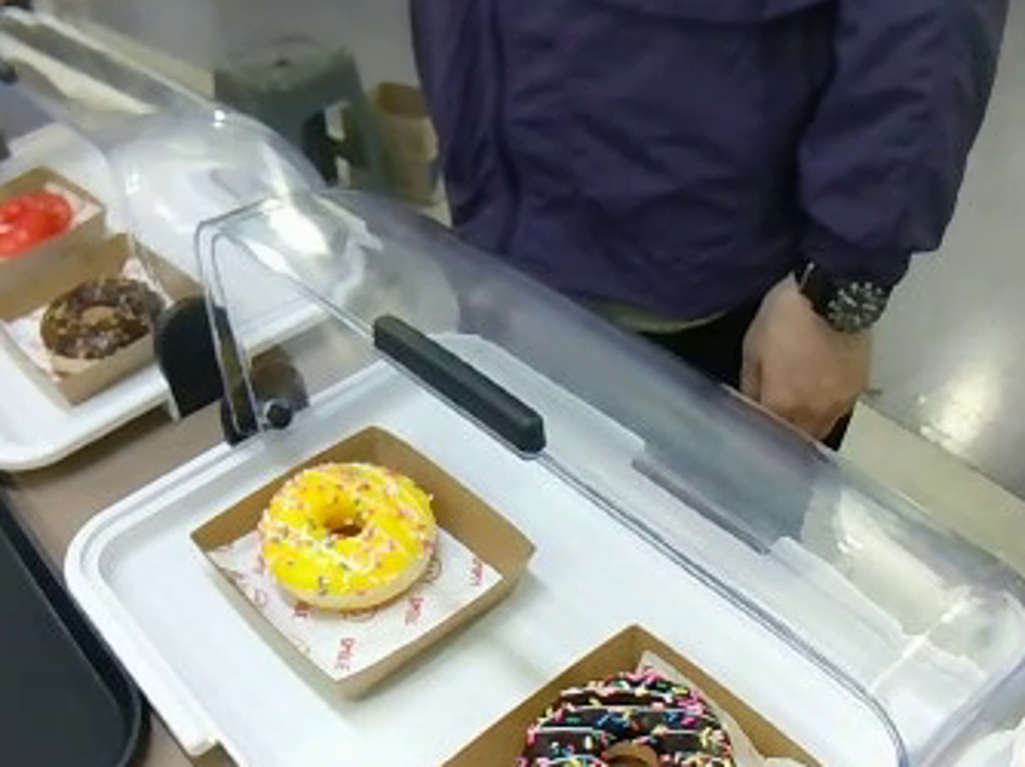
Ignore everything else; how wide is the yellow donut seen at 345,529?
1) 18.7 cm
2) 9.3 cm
2
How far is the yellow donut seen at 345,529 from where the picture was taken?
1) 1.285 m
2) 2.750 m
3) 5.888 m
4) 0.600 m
4
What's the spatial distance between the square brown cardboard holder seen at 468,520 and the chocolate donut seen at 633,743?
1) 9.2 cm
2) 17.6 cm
2
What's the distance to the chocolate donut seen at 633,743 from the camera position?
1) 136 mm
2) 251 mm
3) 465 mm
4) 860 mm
3
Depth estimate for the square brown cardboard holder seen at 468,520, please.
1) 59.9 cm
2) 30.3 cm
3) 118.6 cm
1
